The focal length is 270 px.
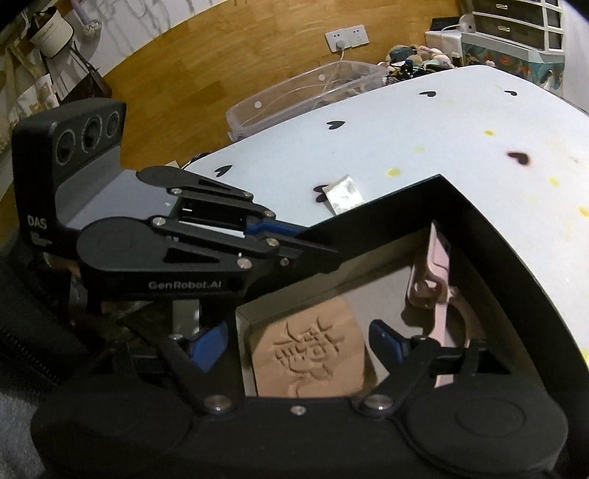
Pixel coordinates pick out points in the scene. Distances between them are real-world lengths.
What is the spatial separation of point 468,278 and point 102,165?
0.24 metres

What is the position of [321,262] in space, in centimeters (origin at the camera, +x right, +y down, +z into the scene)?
(1.3, 0.5, 17.5)

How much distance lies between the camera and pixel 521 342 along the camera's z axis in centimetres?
11.5

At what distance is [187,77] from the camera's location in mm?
771

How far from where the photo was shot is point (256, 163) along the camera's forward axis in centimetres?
38.1

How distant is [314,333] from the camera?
19.1cm

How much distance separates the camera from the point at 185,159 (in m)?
0.99

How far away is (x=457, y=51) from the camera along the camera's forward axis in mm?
701

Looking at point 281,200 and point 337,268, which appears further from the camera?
point 281,200

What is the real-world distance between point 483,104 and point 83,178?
486 mm

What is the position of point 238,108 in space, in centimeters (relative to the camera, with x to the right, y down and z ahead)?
(-17.4, -41.1, 67.5)

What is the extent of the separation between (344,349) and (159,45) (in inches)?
42.29

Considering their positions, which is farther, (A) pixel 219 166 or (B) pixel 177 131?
(B) pixel 177 131

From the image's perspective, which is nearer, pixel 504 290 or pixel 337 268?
pixel 504 290

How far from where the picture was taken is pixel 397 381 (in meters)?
0.06

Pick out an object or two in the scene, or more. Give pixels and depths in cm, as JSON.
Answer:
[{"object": "carved wooden block", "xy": [313, 354], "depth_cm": 18.2}]

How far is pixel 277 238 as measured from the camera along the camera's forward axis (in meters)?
0.15

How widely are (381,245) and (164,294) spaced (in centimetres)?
14.5
